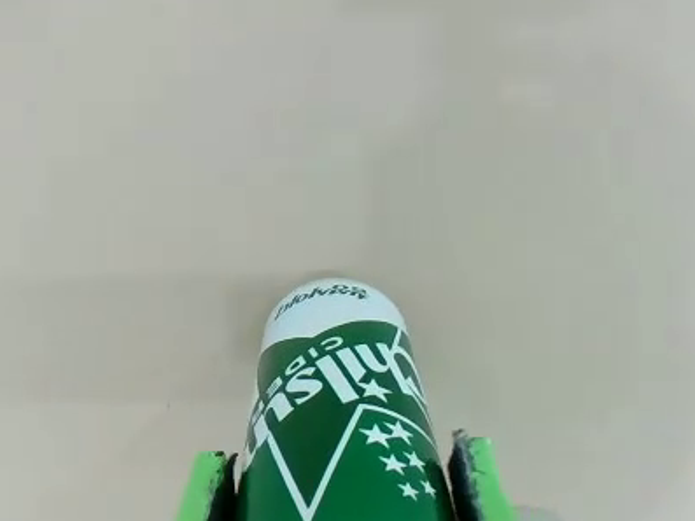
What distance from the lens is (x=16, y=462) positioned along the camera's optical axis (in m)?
0.249

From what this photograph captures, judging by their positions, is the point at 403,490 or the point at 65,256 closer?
the point at 403,490

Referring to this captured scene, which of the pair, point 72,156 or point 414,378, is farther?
point 72,156

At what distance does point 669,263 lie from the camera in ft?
0.744

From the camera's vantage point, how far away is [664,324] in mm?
237

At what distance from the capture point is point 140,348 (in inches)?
9.09

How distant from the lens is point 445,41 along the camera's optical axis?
0.642 feet

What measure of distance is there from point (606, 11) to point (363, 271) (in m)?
0.127

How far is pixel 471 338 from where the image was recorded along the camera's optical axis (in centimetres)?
23.5

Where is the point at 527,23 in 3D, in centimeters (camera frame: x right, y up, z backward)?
(5.9, 8.0, -19.4)

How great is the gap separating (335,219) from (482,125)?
2.35 inches

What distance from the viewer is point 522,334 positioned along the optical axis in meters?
0.236

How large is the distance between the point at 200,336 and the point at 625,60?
18.4cm

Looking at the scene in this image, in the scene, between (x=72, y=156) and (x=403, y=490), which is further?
(x=72, y=156)

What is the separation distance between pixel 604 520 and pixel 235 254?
0.219 meters

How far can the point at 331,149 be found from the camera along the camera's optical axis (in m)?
0.208

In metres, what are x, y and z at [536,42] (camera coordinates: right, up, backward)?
(0.063, 0.074, -0.196)

